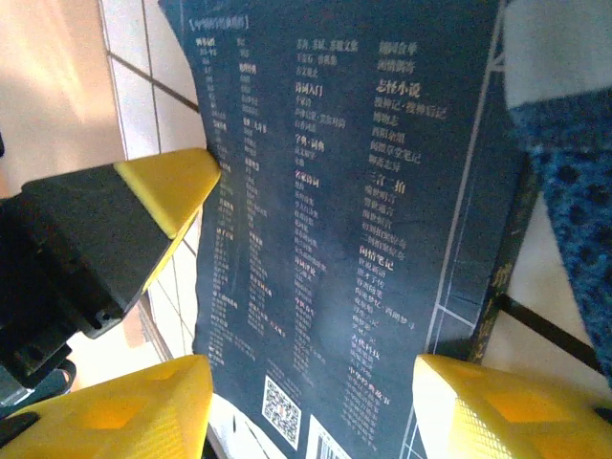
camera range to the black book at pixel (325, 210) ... 0.106 m
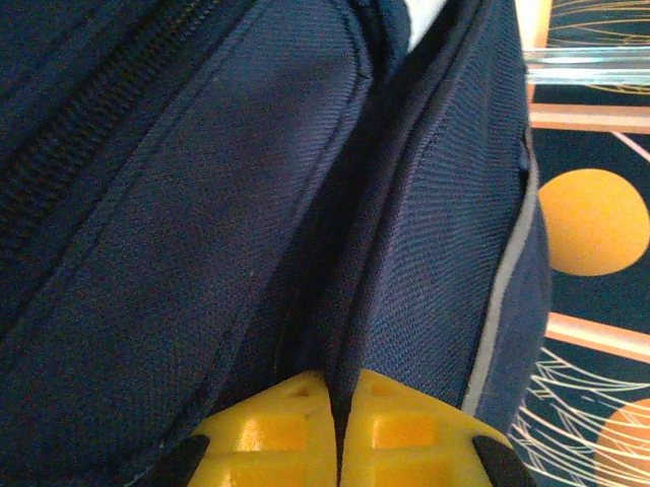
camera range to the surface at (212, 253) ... 0.092 m
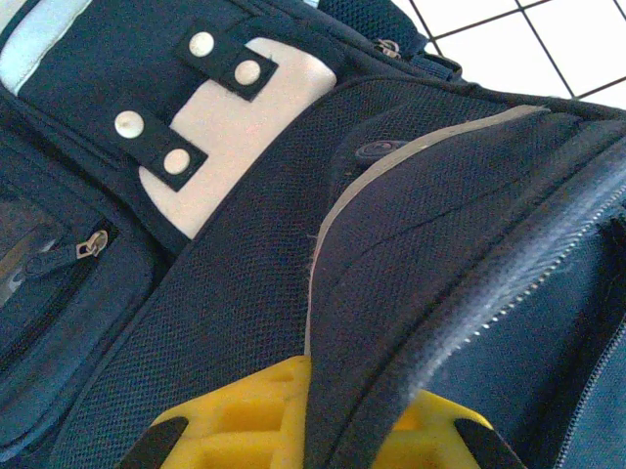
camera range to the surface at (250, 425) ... 0.073 m
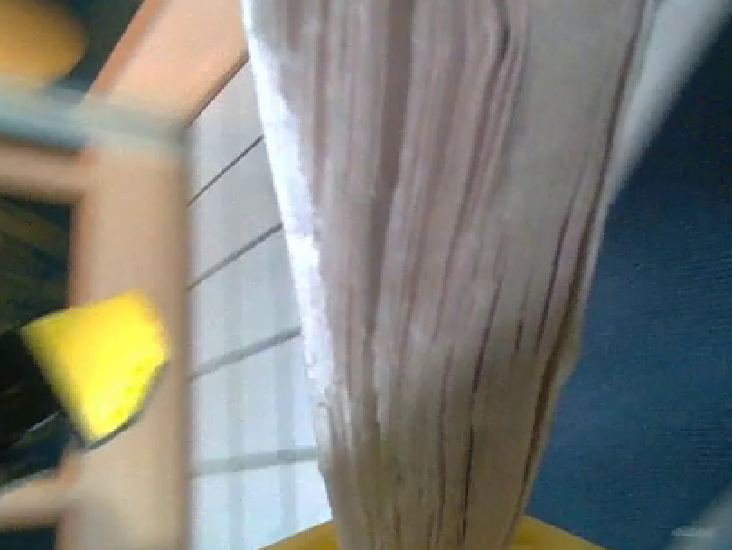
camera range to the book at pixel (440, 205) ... 0.057 m
